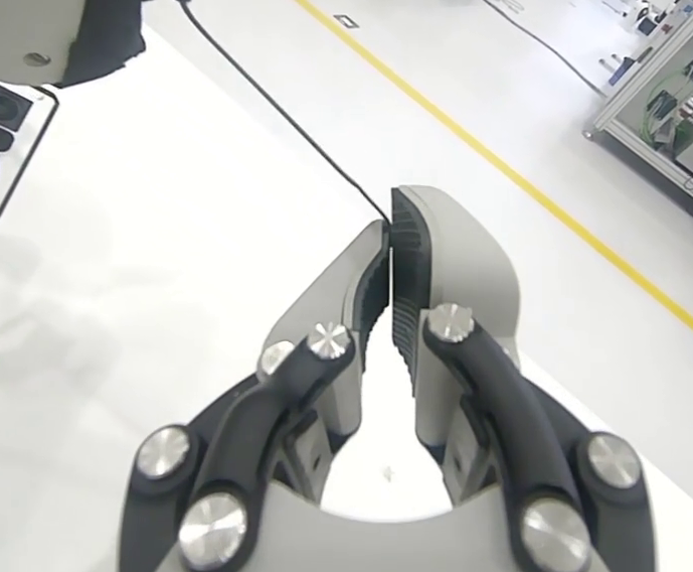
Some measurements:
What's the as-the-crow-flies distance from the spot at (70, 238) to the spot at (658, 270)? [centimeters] Looks like 245 cm.
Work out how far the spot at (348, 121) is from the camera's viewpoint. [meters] 1.78 m, roughly.
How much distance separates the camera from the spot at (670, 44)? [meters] It's 2.23 m away.
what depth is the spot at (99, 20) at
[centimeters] 12 cm from the camera.
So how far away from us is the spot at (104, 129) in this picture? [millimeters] Looks like 390 mm.
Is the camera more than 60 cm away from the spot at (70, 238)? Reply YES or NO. NO
